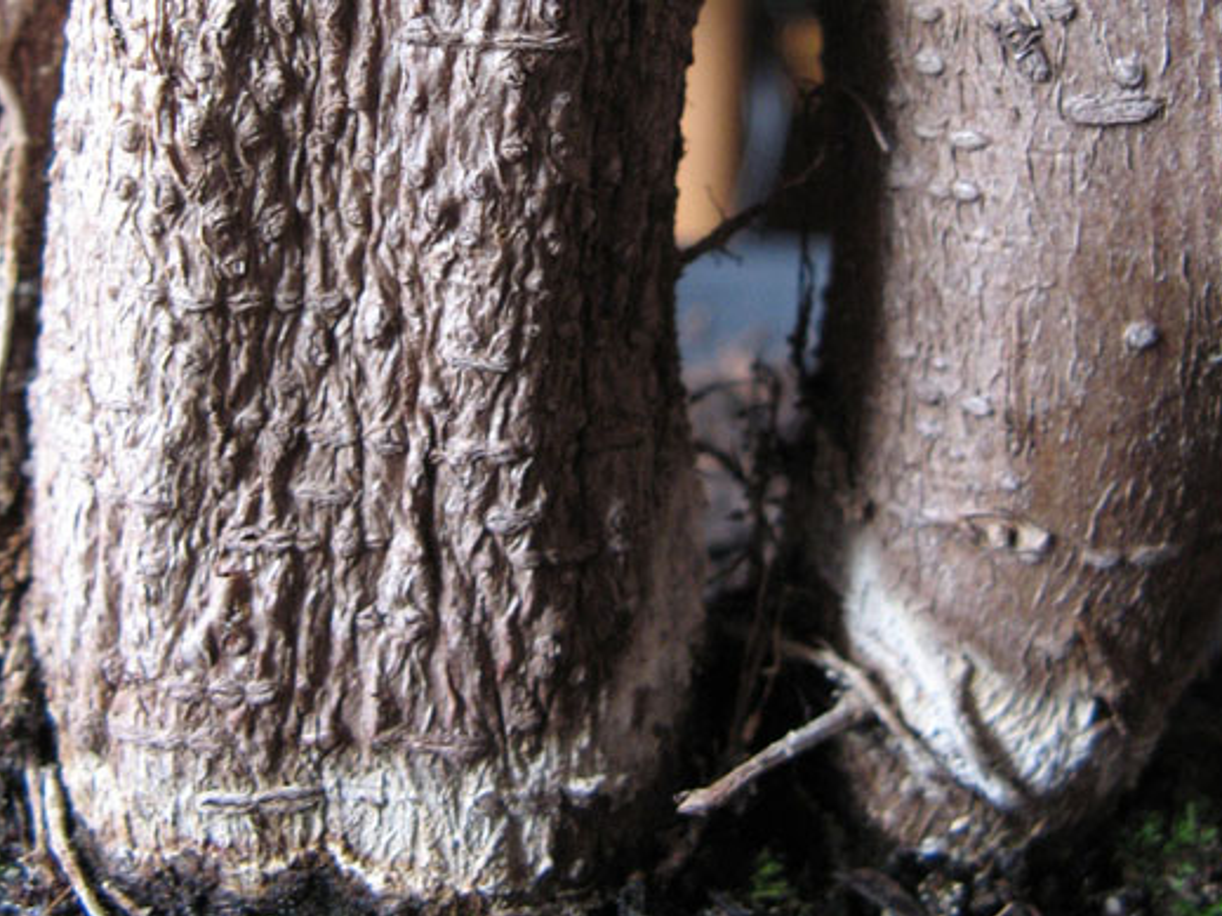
distance camera the exposed root at (813,731)
Round it. -> 5 in.
distance camera the dead stick at (778,754)
Round it. -> 5 in.
distance camera the spot at (834,493)
Round it. -> 5 in.
distance camera the spot at (271,389)
Round it. -> 5 in.
distance camera the spot at (85,74)
Round it. -> 5 in.
distance camera the spot at (1119,462)
Round it. -> 5 in.
Next, the distance between the spot at (1119,462) and the dead stick at (778,754). Round it. -> 1 in.
